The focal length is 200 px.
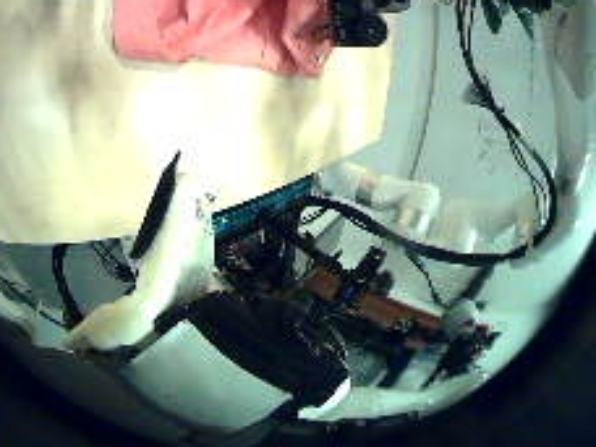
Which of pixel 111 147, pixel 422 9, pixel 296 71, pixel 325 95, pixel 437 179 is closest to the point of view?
pixel 111 147

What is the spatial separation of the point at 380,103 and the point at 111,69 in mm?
794

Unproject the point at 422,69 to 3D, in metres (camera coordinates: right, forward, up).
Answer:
(0.764, 0.806, 0.721)

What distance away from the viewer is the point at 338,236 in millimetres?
1757

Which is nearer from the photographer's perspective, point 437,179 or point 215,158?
point 215,158

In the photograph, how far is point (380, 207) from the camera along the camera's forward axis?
0.511 m

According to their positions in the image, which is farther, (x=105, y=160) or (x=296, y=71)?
(x=296, y=71)

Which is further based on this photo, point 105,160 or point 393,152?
point 393,152

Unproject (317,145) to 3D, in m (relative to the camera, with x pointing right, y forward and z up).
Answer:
(0.045, 0.411, 0.161)

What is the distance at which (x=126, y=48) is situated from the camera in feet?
0.217

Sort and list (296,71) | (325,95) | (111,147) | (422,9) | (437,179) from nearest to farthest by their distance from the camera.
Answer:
(111,147) < (296,71) < (325,95) < (422,9) < (437,179)

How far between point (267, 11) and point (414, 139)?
1.227 meters

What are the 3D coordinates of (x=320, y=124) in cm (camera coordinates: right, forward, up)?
(5.1, 37.7, 19.4)

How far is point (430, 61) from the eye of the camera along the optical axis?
757mm

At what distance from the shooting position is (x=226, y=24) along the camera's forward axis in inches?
4.01

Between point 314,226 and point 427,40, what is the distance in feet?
4.391

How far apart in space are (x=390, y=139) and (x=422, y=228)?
3.121 ft

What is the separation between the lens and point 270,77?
0.218 metres

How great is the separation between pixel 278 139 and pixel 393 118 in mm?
1093

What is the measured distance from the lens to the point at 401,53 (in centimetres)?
80.2

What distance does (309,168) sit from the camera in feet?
1.430

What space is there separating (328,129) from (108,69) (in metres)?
0.415

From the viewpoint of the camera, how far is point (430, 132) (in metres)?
0.999
